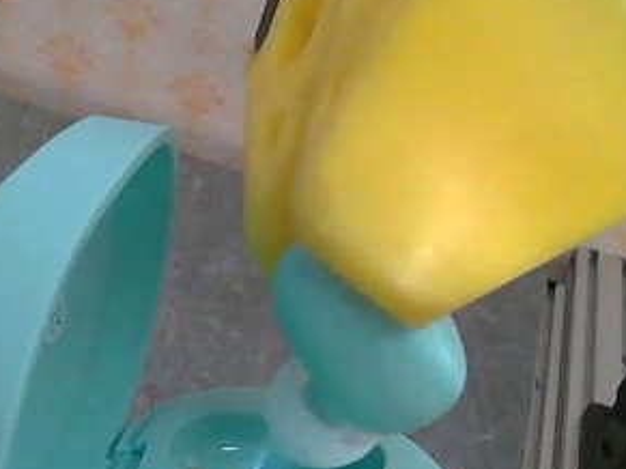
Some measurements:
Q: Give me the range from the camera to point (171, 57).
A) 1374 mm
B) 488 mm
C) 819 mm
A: C
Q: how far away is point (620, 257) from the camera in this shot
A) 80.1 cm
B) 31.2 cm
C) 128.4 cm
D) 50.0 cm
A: A
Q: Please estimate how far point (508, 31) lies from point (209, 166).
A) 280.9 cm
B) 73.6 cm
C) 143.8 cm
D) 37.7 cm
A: B
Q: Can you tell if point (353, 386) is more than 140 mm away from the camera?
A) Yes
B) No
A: B
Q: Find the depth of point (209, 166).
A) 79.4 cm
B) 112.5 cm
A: A
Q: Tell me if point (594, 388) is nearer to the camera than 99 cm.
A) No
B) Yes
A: B
